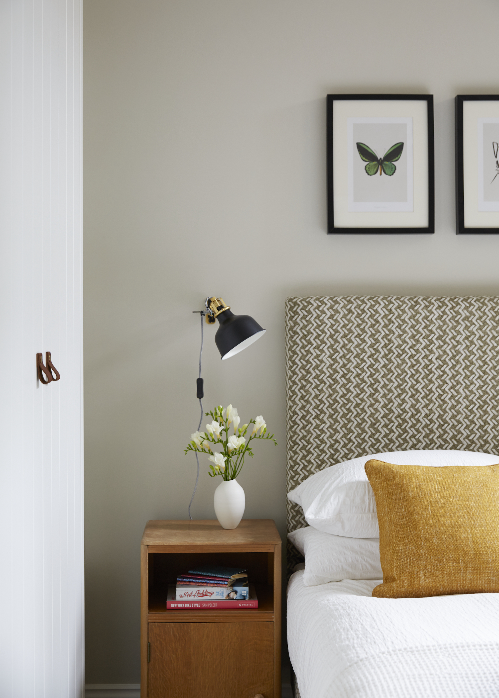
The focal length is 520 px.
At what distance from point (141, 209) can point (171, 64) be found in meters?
0.56

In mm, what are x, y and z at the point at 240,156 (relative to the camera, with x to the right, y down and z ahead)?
(-35, -729, 1974)

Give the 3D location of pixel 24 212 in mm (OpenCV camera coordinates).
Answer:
(-447, -271, 1035)

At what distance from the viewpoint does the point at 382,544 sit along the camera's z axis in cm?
138

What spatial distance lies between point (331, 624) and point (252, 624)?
0.51 meters

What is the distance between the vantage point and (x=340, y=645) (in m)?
1.08

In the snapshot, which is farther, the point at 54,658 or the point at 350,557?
the point at 350,557

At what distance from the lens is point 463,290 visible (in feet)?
6.62

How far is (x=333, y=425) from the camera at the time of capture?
6.23 ft

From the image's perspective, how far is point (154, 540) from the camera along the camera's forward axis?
1.64 m

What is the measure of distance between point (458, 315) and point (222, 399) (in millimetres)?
926

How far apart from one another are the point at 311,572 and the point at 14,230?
119cm

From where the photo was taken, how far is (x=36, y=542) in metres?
1.09

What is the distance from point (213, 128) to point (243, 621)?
5.64ft

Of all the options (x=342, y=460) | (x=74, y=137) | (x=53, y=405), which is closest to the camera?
(x=53, y=405)

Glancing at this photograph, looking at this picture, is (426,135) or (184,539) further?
(426,135)

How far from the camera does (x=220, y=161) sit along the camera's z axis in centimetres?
197

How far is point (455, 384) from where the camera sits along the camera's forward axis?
6.27ft

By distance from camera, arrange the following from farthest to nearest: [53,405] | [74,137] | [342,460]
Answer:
1. [342,460]
2. [74,137]
3. [53,405]

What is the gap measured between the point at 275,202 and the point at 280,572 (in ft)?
4.28

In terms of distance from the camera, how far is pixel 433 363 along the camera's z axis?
75.2 inches

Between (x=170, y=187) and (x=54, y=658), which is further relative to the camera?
(x=170, y=187)

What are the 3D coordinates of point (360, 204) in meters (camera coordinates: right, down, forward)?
(0.42, -0.55, 1.97)
